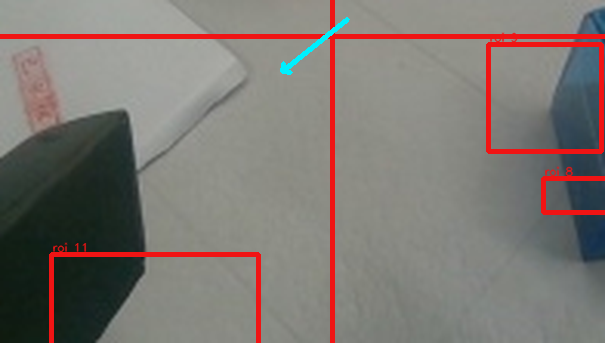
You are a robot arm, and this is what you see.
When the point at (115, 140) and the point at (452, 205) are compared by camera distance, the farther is the point at (452, 205).
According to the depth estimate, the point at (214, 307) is twenty centimetres from the camera.
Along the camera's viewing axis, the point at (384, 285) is nineteen centimetres out.
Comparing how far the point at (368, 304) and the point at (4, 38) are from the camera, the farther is the point at (4, 38).
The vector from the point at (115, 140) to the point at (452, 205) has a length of thirteen centimetres.
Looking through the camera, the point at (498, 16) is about twenty-two centimetres away.
